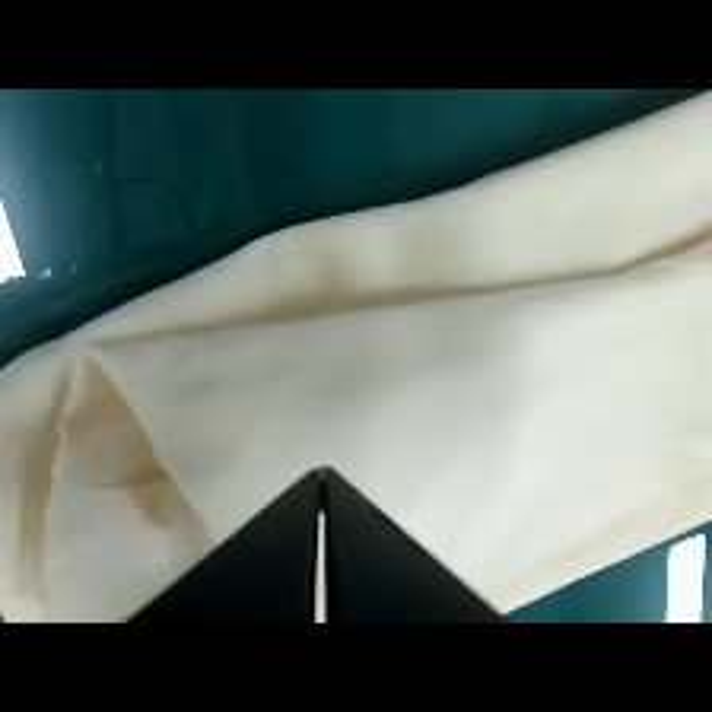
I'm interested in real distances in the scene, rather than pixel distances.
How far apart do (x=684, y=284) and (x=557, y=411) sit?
0.210 ft

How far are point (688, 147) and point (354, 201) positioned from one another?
12.0 centimetres

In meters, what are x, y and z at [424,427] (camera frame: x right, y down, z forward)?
(0.030, 0.019, 0.251)

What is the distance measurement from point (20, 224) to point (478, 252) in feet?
0.450

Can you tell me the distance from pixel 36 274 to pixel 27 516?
0.233 feet

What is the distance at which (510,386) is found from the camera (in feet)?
0.847

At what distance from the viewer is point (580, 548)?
0.290 m

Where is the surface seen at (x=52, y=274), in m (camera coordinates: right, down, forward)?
(-0.077, -0.026, 0.211)

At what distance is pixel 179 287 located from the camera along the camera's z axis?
22.1 centimetres

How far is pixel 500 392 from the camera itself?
25.7cm

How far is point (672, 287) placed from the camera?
10.59 inches

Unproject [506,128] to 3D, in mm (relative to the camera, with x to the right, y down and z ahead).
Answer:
(55, -75, 238)

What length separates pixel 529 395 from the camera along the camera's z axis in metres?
0.262

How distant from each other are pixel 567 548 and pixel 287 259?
15.5cm

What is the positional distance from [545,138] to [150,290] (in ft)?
0.434

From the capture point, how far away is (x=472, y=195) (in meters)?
0.241

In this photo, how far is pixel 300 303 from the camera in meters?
0.234

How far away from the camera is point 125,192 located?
0.211 metres
